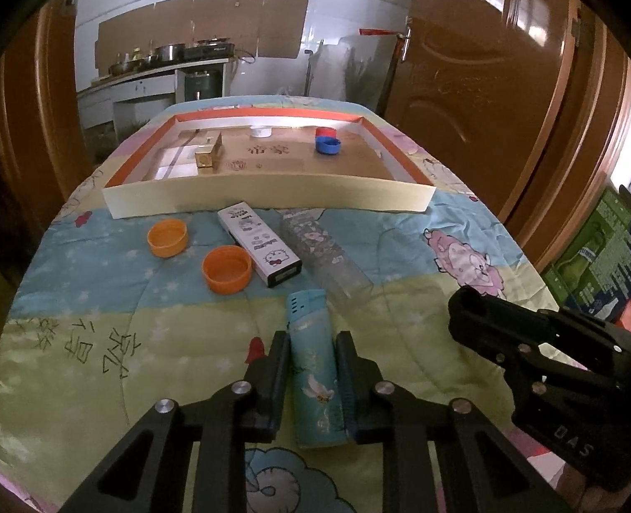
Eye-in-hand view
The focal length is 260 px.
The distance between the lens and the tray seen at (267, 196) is 197 mm.
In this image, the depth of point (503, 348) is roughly 91 mm.
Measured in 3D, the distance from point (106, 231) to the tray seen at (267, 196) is 146 mm.
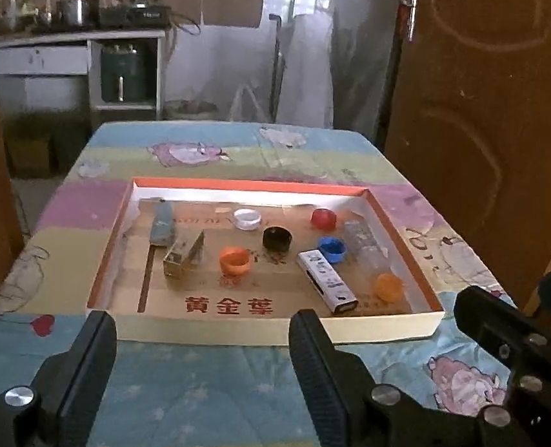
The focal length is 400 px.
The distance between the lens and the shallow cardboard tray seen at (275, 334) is 302 mm.
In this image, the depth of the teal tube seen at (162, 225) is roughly 401 mm.
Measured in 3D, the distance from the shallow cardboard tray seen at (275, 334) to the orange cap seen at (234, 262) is 104 mm.
